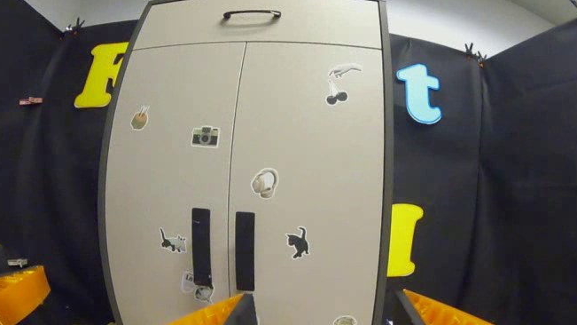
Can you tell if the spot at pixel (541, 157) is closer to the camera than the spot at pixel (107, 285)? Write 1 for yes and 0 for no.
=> 0
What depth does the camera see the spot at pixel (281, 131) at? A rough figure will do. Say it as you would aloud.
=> forty-seven centimetres
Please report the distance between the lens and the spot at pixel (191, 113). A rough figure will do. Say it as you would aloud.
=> forty-eight centimetres
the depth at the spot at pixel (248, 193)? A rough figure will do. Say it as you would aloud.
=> forty-five centimetres
